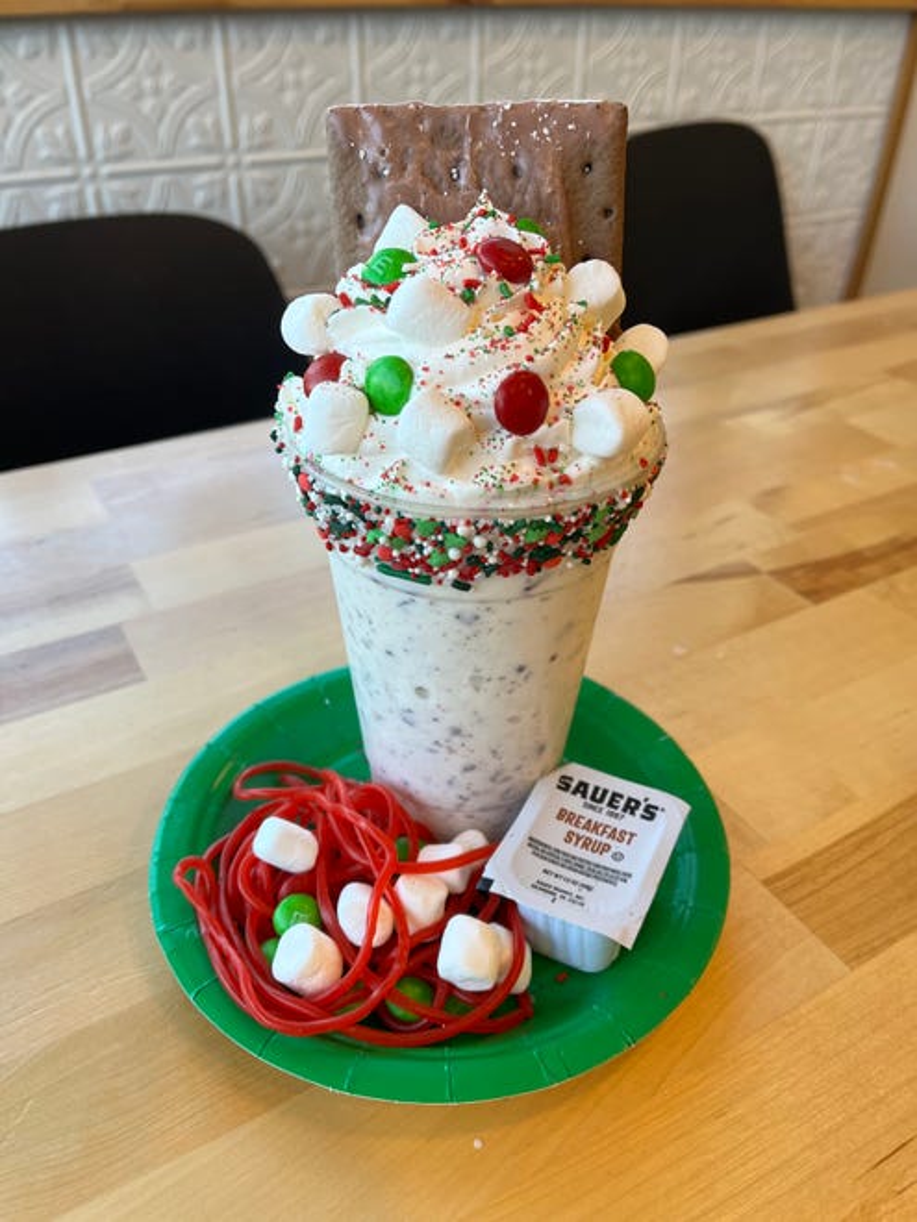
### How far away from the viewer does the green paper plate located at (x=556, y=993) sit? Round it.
Close to 17 in.

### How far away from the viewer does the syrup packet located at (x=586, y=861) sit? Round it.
Close to 18 in.

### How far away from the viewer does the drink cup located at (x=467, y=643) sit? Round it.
Close to 17 in.

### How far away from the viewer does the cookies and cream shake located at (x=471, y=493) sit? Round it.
Close to 16 in.

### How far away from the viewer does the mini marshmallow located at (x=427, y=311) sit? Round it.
Close to 16 in.

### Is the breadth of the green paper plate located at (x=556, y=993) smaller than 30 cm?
yes

